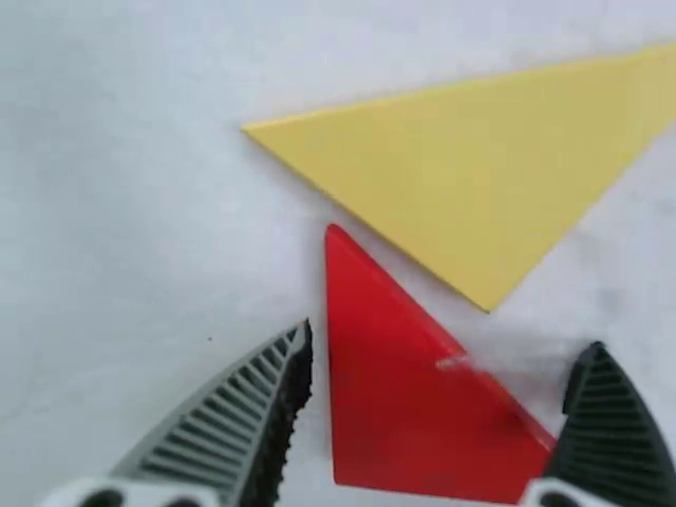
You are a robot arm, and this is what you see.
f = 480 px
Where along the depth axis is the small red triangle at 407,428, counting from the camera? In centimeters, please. 12 centimeters
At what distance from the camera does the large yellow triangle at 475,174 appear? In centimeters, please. 10 centimeters
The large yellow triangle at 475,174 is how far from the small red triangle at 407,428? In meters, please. 0.06 meters
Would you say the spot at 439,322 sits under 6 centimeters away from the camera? Nope
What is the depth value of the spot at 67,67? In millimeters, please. 104 millimeters
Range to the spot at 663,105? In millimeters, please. 89 millimeters
